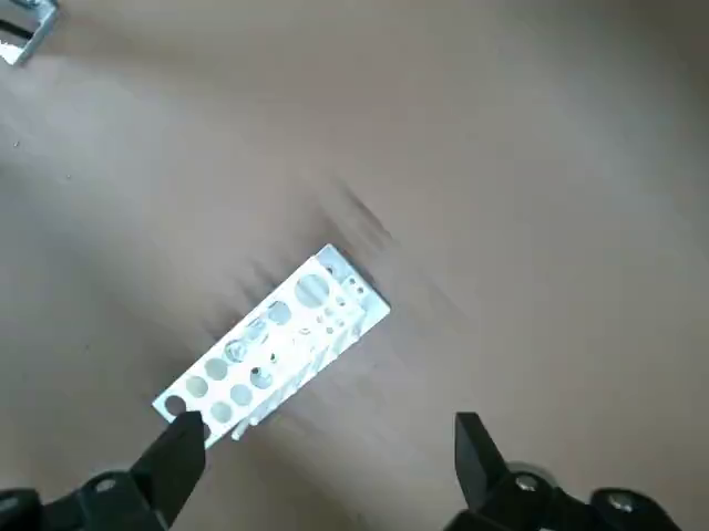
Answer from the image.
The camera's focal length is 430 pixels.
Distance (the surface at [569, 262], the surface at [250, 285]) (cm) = 34.0
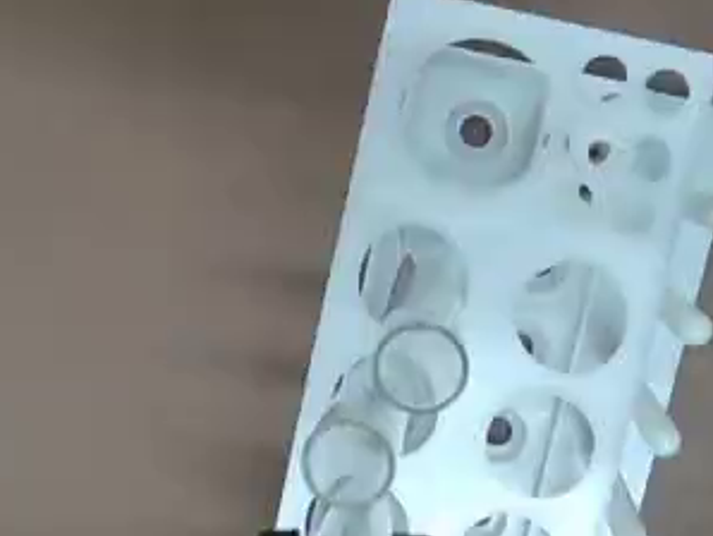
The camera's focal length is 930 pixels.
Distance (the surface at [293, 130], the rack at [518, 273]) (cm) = 12.8
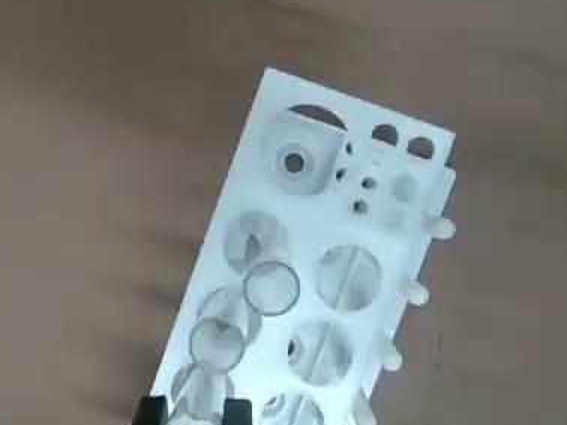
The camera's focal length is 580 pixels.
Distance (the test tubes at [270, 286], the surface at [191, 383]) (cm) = 4.2
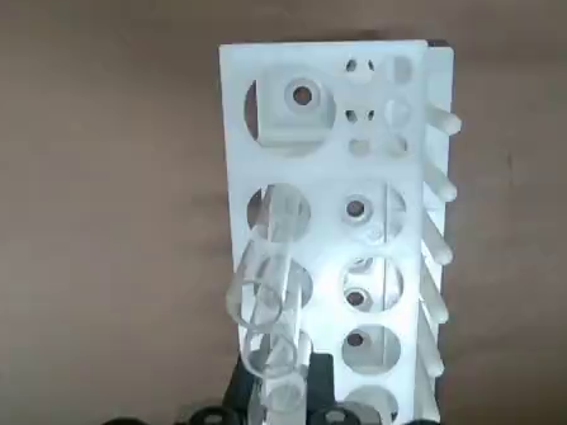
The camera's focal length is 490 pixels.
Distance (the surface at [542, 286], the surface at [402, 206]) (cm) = 15.7
